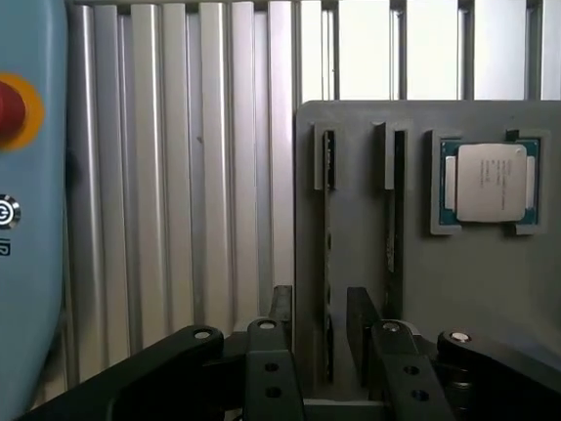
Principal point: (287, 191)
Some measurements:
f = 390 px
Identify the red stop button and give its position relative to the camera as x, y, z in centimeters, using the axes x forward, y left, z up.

(16.7, 12.6, 3.7)

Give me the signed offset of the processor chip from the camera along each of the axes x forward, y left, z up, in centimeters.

(20.5, -10.9, 0.5)

